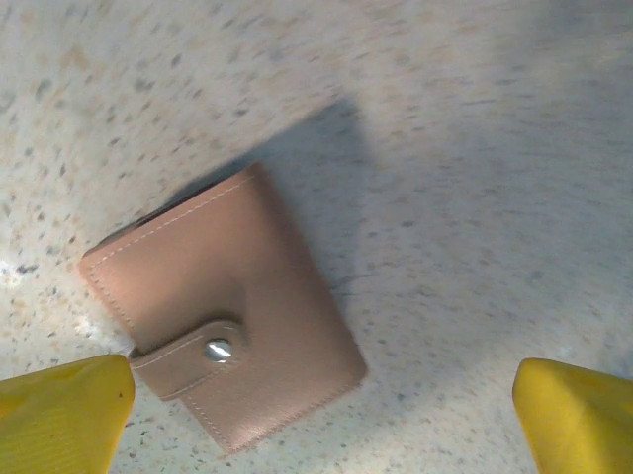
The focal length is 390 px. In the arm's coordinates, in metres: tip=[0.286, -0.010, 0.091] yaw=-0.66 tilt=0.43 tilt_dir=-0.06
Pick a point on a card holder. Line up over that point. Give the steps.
Card holder: pixel (223, 306)
Going straight down, the gripper lands at: (268, 293)
Error right in the picture ≈ -0.017 m
Error up in the picture ≈ -0.004 m
Picture right, in the arm's axes = (cos(yaw), sin(yaw)) = (cos(-0.66), sin(-0.66)) = (0.790, -0.613)
Picture up, in the arm's axes = (-sin(yaw), cos(yaw)) = (0.613, 0.790)
Move = error right × picture right + error up × picture up = -0.017 × (0.790, -0.613) + (-0.004) × (0.613, 0.790) = (-0.016, 0.007) m
New position = tip + move = (0.286, -0.010) + (-0.016, 0.007) = (0.270, -0.003) m
Distance to move = √((-0.016)² + 0.007²) = 0.017 m
Lined up before moving (within 0.02 m)? 0.017 < 0.02, so yes
